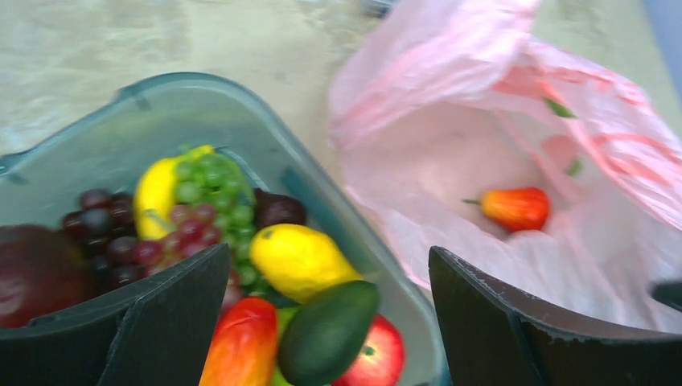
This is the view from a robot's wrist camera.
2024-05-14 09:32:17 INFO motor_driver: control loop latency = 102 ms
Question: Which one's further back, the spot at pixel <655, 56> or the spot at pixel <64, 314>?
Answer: My answer is the spot at pixel <655, 56>.

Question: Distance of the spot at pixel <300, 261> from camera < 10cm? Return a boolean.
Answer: false

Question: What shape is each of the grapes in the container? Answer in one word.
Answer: Round

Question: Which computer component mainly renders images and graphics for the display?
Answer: The graphics processing unit (GPU)

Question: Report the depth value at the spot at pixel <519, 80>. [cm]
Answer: I'd say 26.0cm.

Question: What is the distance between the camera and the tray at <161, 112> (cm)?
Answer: 28.4cm, roughly.

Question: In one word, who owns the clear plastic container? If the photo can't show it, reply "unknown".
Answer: Unknown

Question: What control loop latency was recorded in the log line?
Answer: The recorded control loop latency was 102 ms.

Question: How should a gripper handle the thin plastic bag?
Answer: Pinch it gently and lift slowly so that it doesn't tear or spill what's inside.

